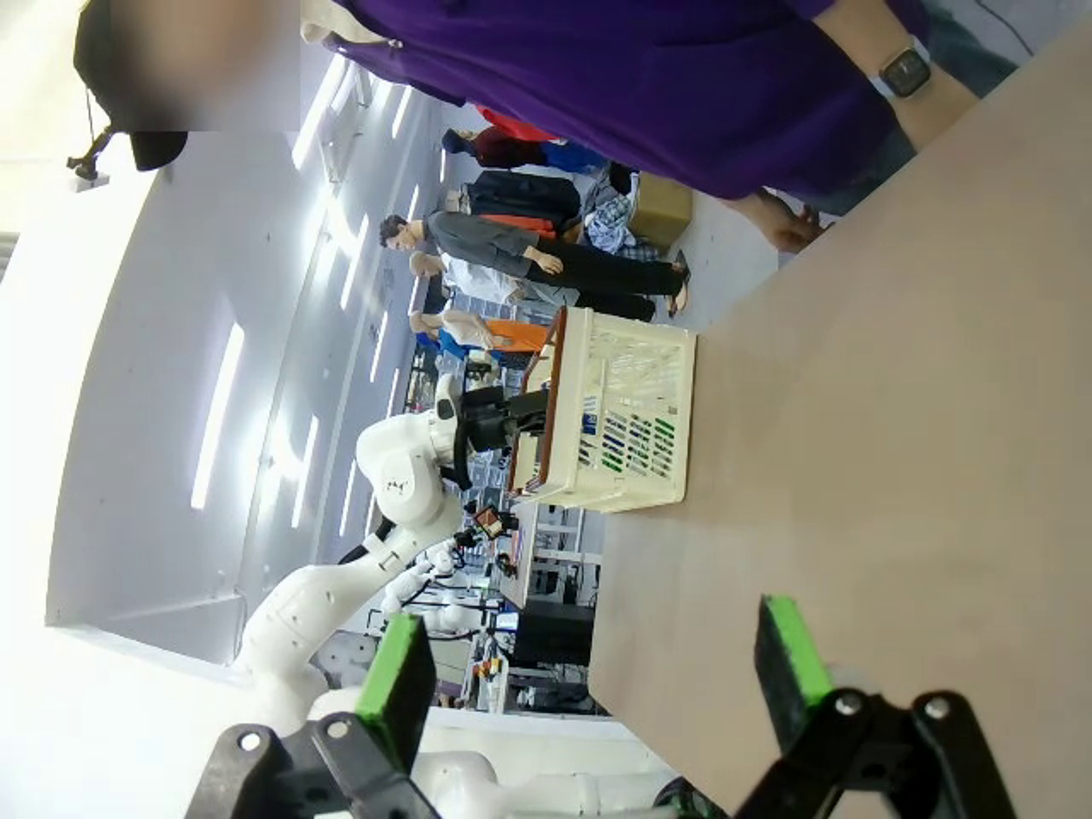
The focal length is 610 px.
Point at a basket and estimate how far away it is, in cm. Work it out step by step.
Location: (618, 430)
Edges: (550, 404), (688, 424)
Apparent span = sqrt((688 - 550)^2 + (424 - 404)^2) = 139 px
Physical span: about 19.9 cm
Depth = focal length * physical span / apparent span = 610 * 19.9 / 139 = 87.3 cm
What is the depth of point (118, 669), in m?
1.701
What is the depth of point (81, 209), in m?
1.787
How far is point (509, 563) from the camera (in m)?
3.838
